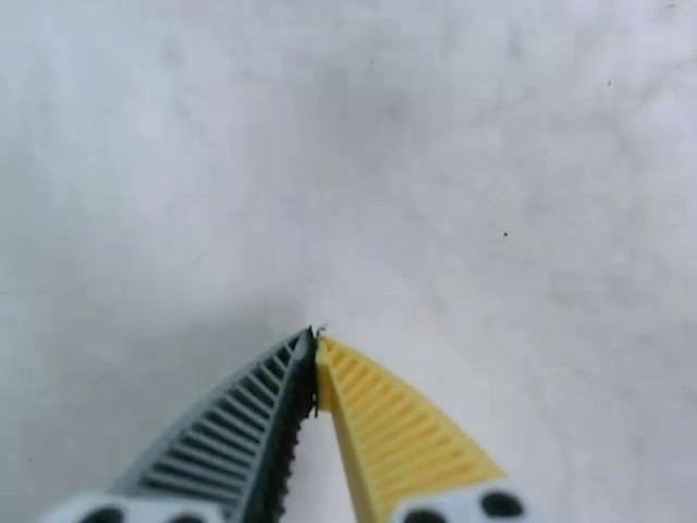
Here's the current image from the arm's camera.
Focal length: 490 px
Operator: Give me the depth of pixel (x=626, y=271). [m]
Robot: Depth: 0.161 metres.
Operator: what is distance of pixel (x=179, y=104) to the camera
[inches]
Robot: I'd say 7.4 inches.
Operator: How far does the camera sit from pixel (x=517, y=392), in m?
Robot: 0.156 metres from the camera.
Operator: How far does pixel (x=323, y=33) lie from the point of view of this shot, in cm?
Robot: 18.7 centimetres from the camera.
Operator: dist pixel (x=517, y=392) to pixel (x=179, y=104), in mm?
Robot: Roughly 158 millimetres in a straight line.
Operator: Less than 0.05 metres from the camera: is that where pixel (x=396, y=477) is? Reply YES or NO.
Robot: NO
